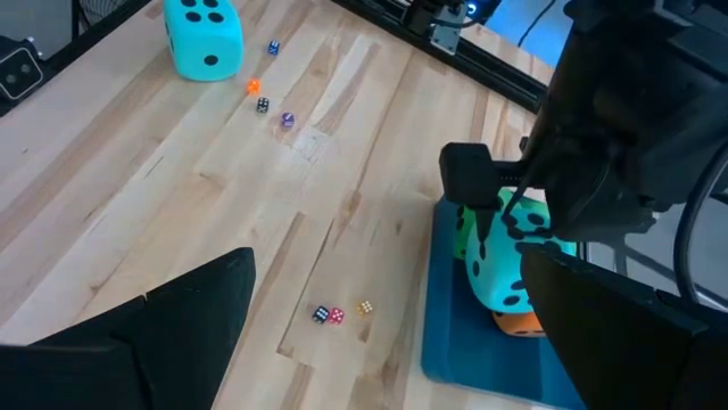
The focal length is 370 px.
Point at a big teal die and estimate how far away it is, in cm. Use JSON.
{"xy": [200, 21], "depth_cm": 43.0}
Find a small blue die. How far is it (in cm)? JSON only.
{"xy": [274, 46], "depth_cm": 55.8}
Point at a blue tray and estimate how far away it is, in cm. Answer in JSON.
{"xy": [476, 358], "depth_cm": 44.1}
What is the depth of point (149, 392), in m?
0.062
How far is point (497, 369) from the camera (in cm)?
44.4
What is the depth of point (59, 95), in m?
0.414
